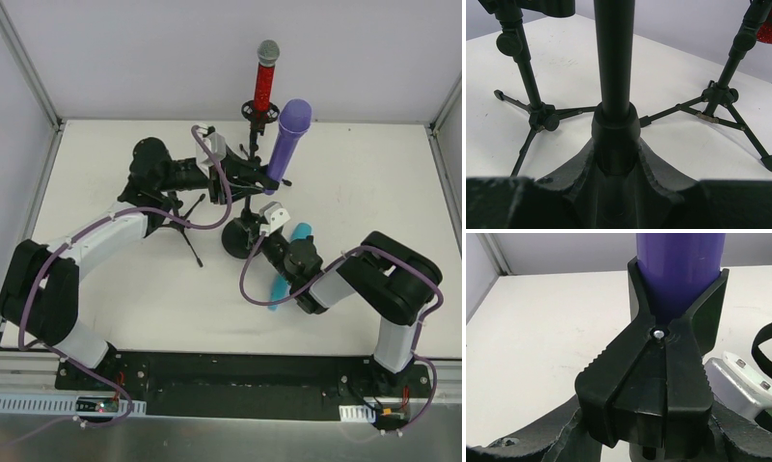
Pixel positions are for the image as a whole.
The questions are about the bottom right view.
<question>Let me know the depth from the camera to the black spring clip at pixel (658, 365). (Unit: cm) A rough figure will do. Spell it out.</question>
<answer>Ten centimetres</answer>
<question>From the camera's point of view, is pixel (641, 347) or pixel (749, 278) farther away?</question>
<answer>Pixel (749, 278)</answer>
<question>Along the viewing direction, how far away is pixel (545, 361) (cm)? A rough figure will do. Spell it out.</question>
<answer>Fifty-six centimetres</answer>
